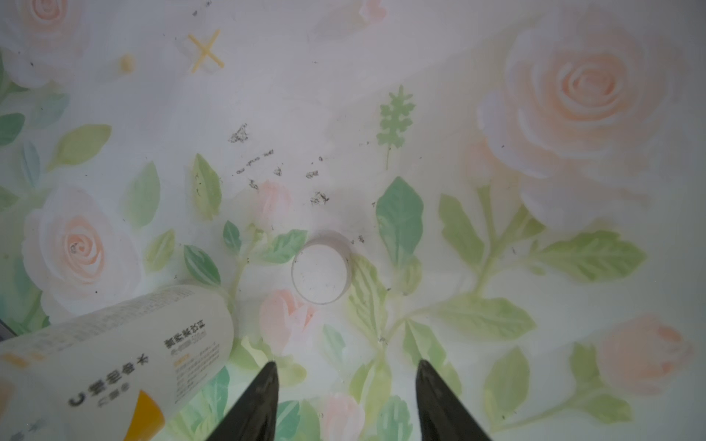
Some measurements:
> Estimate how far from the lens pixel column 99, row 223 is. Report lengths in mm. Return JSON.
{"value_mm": 194}
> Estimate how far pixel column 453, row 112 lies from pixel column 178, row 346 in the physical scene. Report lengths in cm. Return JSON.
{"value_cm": 20.2}
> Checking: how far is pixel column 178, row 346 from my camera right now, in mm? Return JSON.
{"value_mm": 131}
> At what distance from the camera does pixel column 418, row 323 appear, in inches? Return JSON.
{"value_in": 6.5}
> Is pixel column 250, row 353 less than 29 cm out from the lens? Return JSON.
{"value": true}
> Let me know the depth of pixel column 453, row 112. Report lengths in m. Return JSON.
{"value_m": 0.154}
